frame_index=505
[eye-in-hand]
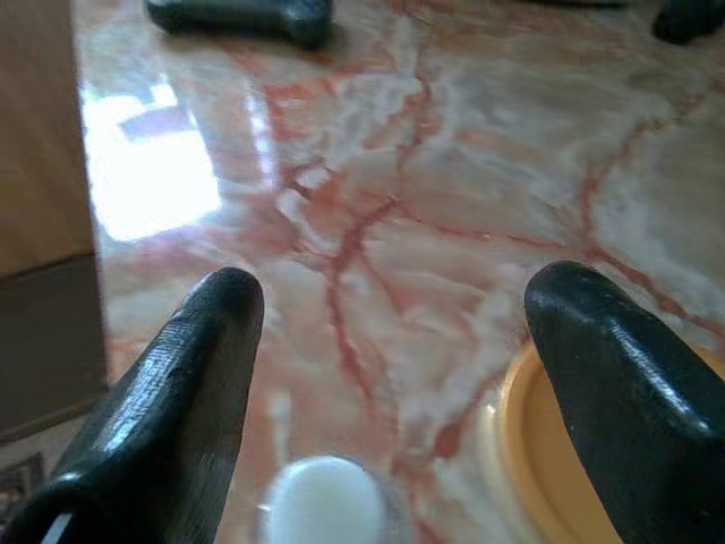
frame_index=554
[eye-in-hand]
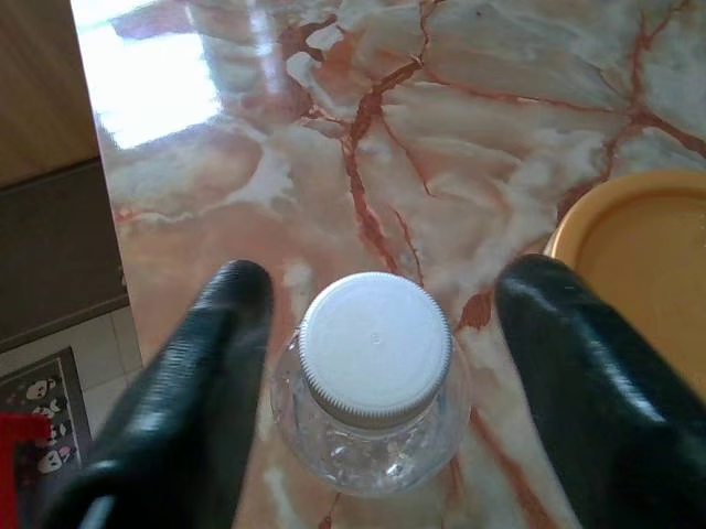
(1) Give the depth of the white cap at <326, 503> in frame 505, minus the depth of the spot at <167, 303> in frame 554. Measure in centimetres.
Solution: -11.9
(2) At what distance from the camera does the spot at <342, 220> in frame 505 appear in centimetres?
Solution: 34.7
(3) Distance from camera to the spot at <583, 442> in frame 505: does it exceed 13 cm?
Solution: no
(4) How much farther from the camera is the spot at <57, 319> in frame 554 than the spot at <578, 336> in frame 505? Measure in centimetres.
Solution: 94.8
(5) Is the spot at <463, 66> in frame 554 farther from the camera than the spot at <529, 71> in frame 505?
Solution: no
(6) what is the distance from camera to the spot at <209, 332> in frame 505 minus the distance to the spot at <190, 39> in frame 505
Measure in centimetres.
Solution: -44.1
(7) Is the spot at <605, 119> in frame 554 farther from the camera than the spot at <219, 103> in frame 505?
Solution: no
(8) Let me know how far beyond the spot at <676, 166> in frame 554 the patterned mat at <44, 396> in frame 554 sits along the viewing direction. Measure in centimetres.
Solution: 67.9
